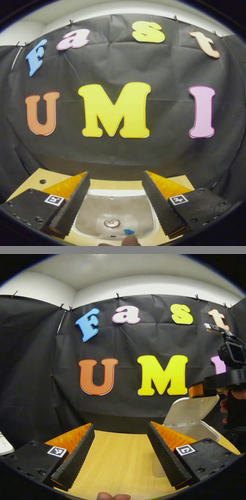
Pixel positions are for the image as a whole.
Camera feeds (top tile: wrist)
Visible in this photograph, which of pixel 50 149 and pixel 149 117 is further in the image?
pixel 50 149

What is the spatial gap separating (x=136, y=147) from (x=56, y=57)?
778 millimetres

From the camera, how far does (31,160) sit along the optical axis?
60.4 centimetres

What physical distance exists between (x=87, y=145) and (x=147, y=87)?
0.449 m

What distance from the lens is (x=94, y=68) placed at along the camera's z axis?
478 mm

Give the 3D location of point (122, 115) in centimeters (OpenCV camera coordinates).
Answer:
(-0.1, -4.0, 50.6)

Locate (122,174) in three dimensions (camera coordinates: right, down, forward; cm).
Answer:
(0.1, 33.8, 57.8)

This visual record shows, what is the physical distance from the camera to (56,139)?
0.550 metres

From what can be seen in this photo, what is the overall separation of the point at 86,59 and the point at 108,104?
1.042 feet

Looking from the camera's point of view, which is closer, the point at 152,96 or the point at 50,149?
the point at 152,96

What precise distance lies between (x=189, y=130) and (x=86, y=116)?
525 mm

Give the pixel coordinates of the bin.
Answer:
(116, 193)

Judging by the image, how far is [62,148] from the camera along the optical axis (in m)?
0.559

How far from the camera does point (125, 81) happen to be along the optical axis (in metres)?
0.481

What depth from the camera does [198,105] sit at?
0.443 metres

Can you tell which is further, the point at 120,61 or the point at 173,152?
the point at 173,152

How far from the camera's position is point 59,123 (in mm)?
536

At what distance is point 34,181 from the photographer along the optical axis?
45.4 cm
